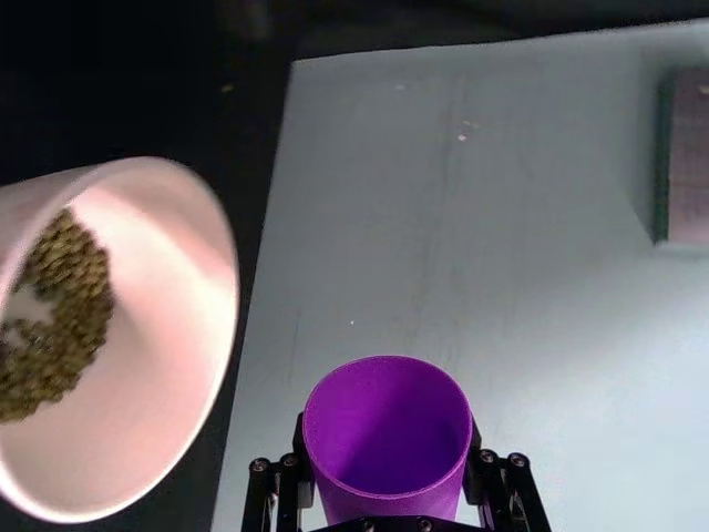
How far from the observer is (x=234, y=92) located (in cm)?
35.4

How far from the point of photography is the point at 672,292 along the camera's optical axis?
24.71 inches

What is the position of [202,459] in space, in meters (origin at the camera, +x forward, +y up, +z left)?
(0.369, -0.164, 0.129)

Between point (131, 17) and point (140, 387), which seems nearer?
point (140, 387)

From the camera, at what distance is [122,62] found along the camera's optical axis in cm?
24.0

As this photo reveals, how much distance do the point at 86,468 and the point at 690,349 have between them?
2.398 feet

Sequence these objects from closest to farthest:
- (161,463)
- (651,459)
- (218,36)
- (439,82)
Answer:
1. (161,463)
2. (218,36)
3. (651,459)
4. (439,82)

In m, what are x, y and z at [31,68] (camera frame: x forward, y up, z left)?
(0.190, 0.087, 0.142)

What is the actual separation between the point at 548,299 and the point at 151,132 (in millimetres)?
587

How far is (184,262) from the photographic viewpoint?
222mm

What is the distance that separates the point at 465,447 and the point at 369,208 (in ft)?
2.030

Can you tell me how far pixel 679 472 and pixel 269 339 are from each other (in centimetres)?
62.2

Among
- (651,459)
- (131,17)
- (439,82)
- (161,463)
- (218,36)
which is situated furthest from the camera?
(439,82)

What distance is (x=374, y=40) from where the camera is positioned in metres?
0.671

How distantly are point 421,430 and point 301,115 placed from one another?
2.353 feet

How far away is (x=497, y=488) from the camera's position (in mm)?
126

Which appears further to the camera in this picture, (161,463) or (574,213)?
(574,213)

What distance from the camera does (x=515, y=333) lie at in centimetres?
65.7

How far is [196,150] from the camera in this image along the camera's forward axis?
1.036 feet

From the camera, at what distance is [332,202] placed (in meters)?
0.745

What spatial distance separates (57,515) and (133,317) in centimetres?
11.2

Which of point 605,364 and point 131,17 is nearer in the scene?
point 131,17

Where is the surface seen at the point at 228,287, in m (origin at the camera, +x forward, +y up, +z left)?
(0.230, -0.011, 0.066)
